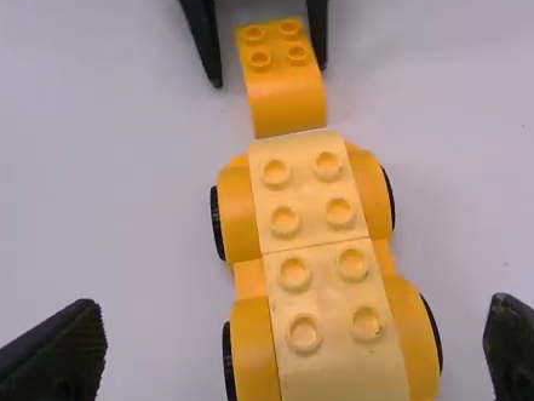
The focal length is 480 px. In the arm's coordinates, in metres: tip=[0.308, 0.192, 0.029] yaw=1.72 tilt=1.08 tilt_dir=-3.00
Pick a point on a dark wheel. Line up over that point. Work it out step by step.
Dark wheel: at (230, 385)
Spot straight below the gripper: (293, 357)
Error right in the picture ≈ -0.016 m
Error up in the picture ≈ -0.005 m
Picture right, in the arm's axes = (cos(yaw), sin(yaw)) = (cos(1.72), sin(1.72)) = (-0.149, 0.989)
Picture up, in the arm's axes = (-sin(yaw), cos(yaw)) = (-0.989, -0.149)
Move = error right · picture right + error up · picture up = -0.016 · (-0.149, 0.989) + (-0.005) · (-0.989, -0.149) = (0.007, -0.015) m
Goal = tip + move = (0.308, 0.192) + (0.007, -0.015) = (0.315, 0.177) m
Length of the move = √(0.007² + (-0.015)²) = 0.017 m
Lined up already (within 0.02 m)? 0.017 < 0.02, so yes
